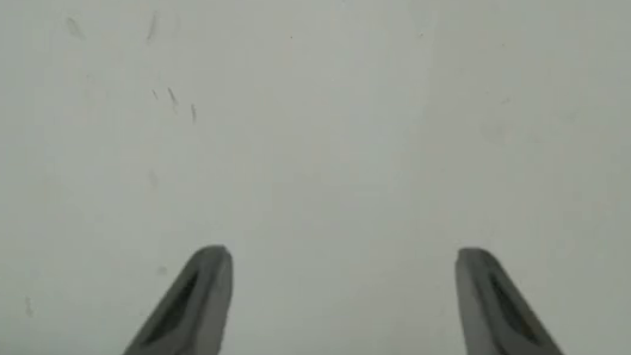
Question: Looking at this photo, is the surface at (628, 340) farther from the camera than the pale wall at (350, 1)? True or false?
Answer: True.

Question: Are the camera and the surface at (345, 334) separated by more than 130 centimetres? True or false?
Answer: False.

